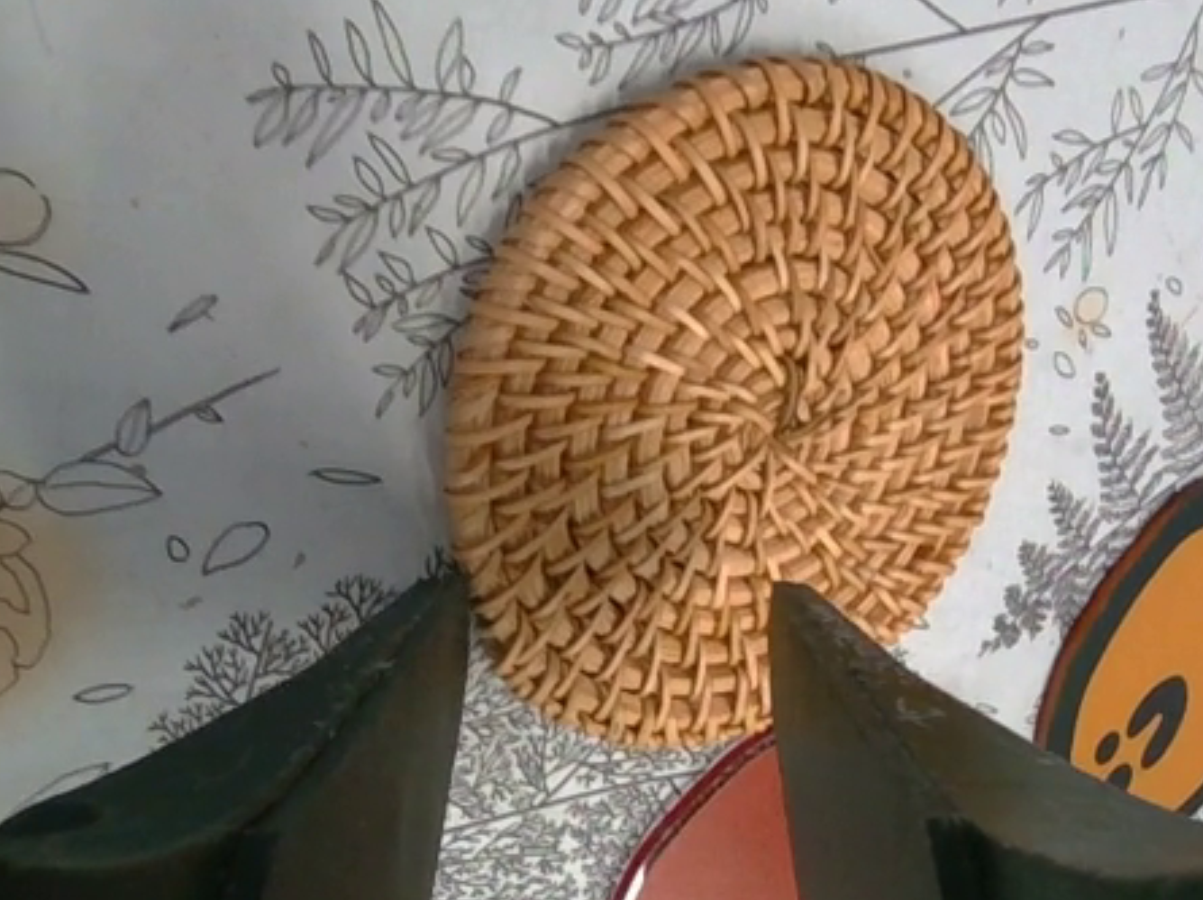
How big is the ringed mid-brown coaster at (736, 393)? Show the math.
Actual size: about 9.5 cm
Edges: (733, 68), (733, 736)
Size in the image = 736 - 68 = 668 px
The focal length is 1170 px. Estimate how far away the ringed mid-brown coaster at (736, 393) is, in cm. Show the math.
Depth = focal length * actual size / size in the image = 1170 * 9.5 / 668 = 16.6 cm
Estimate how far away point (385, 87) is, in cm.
12.8
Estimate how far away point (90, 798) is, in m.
0.08
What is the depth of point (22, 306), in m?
0.12
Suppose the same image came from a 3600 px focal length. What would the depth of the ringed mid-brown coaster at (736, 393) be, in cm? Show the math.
Depth = focal length * actual size / size in the image = 3600 * 9.5 / 668 = 51.2 cm
